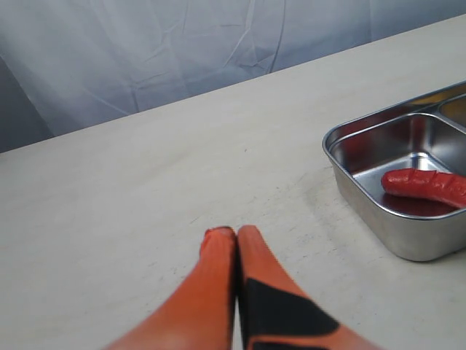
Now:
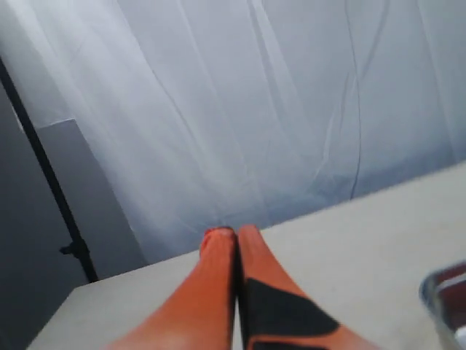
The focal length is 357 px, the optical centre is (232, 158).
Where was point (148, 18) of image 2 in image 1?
out of view
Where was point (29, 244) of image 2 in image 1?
out of view
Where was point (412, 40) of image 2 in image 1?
out of view
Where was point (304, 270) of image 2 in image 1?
[219, 137]
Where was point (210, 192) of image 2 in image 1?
[121, 60]
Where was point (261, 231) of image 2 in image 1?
[178, 104]
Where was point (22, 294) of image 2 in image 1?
out of view
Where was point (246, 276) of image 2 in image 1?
on the gripper
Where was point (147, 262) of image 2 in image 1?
[52, 136]
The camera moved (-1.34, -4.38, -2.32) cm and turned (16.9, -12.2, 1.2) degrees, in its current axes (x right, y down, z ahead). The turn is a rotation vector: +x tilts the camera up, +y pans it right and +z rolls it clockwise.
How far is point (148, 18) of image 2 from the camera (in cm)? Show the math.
Match in image 1: out of view, so can't triangulate
Depth by eye ~ 66.9 cm
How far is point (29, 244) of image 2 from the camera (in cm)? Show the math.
Match in image 1: out of view, so can't triangulate
Depth by eye ~ 81.5 cm
